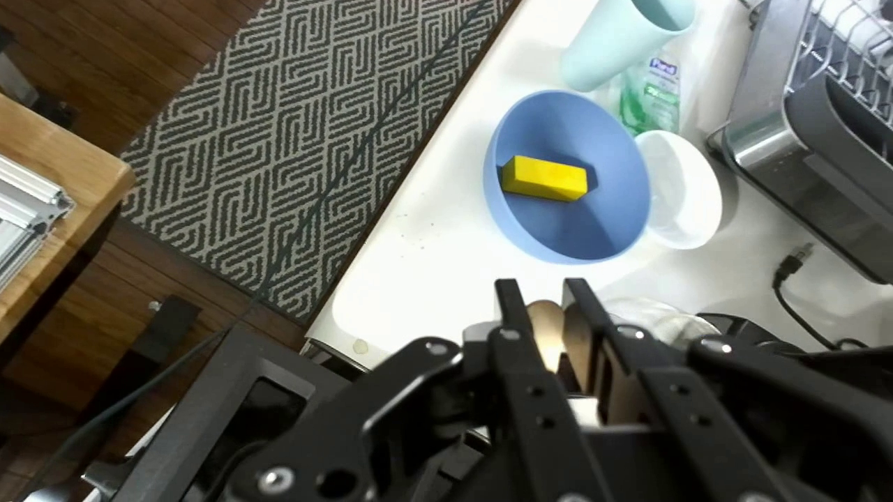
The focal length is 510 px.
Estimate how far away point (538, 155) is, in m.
0.524
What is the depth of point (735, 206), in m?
0.621
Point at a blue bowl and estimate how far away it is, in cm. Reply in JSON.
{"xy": [556, 127], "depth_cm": 51.3}
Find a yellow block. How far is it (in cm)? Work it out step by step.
Pixel: (538, 178)
Endpoints: (541, 197), (547, 162)
Size in pixels = √((547 − 541)² + (197 − 162)²) = 36 px
Actual size ≈ 3.5 cm
Distance = focal length × actual size ÷ size in pixels = 510 × 3.5 ÷ 36 = 49.6 cm
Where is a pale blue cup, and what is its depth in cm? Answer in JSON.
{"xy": [628, 28], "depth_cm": 47.2}
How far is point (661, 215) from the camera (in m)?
0.557
